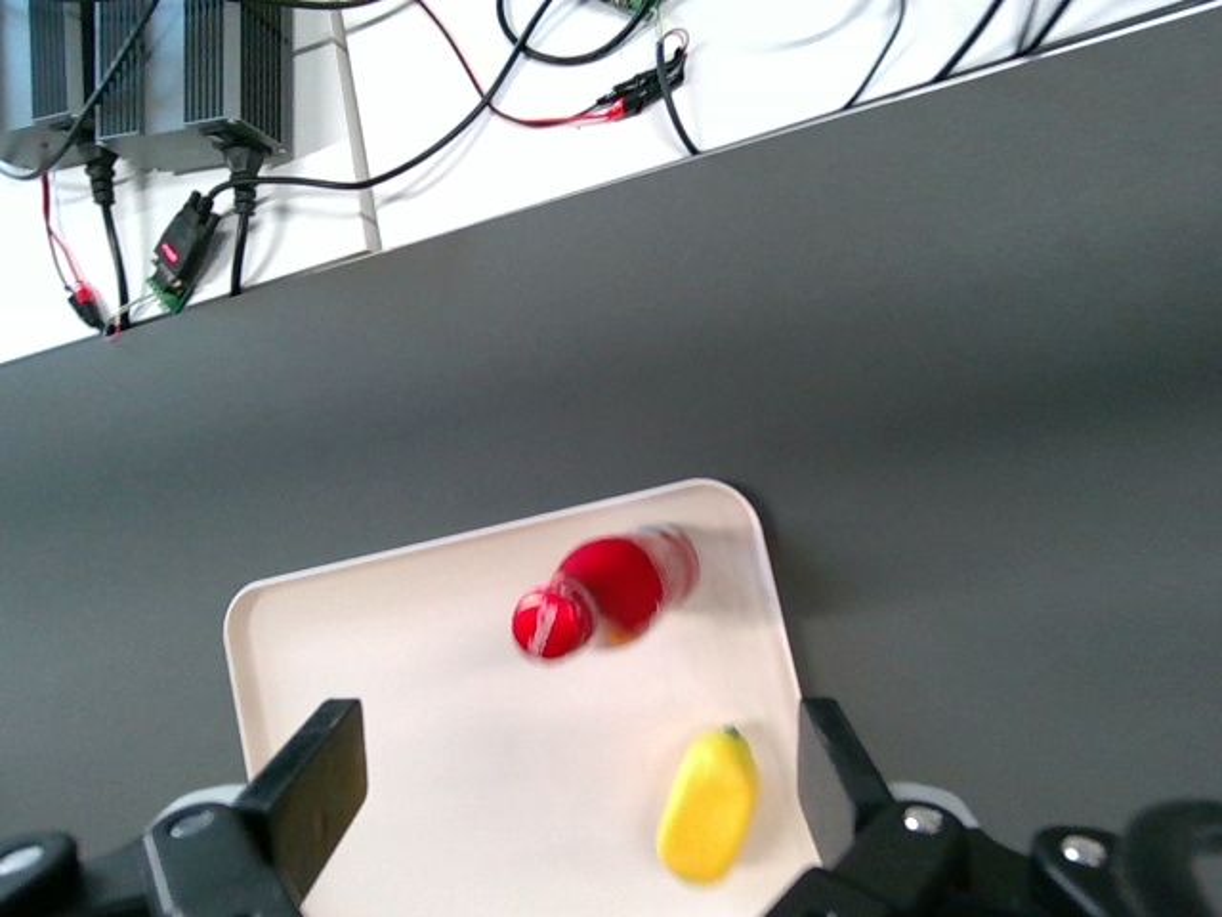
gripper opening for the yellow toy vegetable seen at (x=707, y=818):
4.3 cm
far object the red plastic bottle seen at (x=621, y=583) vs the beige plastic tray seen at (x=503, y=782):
The beige plastic tray
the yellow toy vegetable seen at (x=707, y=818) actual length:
8.2 cm
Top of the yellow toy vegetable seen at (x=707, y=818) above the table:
4.4 cm
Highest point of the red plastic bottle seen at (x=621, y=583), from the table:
14.5 cm
